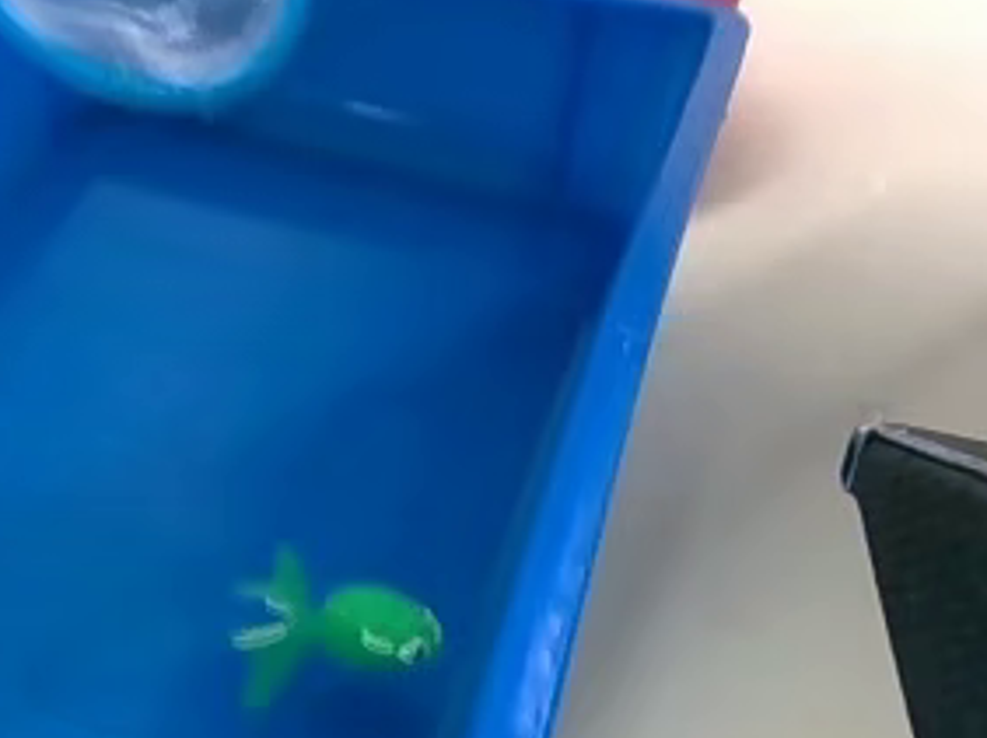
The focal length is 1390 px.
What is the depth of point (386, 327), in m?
0.35
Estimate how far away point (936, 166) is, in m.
0.46
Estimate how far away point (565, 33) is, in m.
0.35
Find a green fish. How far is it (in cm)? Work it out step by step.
Position in the image: (369, 627)
Endpoints: (232, 637), (401, 592)
Size in the image = sqrt((401 - 232)^2 + (637 - 592)^2) = 175 px
Actual size ≈ 3.3 cm
Depth = focal length * actual size / size in the image = 1390 * 3.3 / 175 = 26.2 cm
